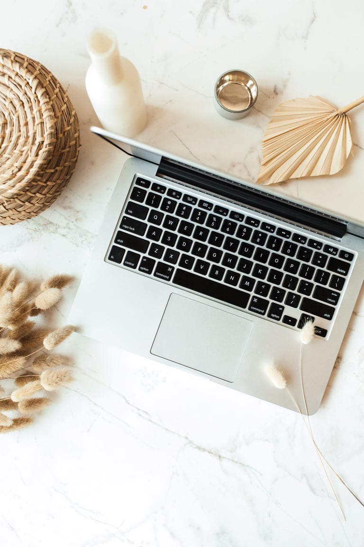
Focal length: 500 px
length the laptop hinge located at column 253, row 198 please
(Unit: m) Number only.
0.230
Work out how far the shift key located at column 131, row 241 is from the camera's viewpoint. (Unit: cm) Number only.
59.9
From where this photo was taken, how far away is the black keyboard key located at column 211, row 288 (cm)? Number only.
60.6
